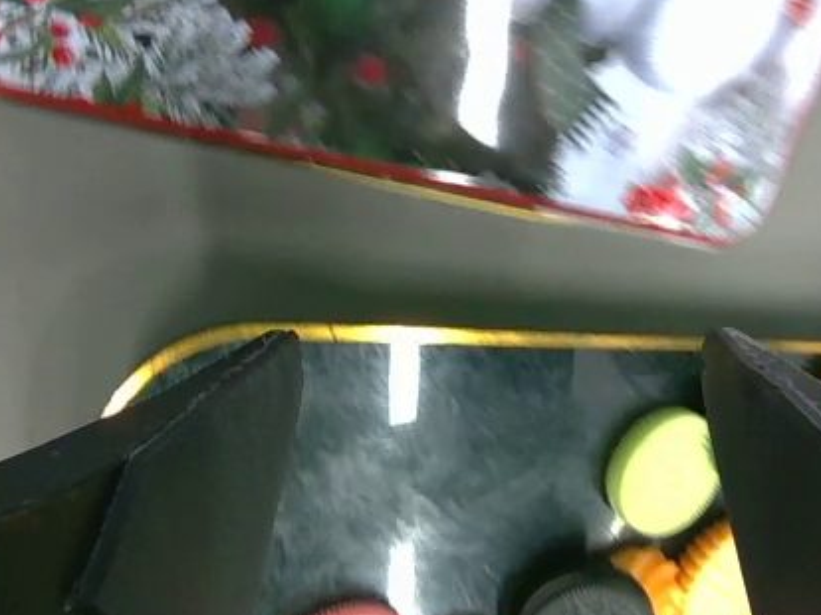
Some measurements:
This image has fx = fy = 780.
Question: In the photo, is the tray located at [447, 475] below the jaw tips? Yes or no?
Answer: yes

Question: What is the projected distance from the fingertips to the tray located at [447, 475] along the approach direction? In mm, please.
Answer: 15mm

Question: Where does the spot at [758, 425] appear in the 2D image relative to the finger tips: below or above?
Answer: below

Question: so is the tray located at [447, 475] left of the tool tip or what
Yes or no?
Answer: yes

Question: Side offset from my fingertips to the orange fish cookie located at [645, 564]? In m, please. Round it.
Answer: right 0.05m

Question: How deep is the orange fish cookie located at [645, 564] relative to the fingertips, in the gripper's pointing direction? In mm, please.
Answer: 10mm

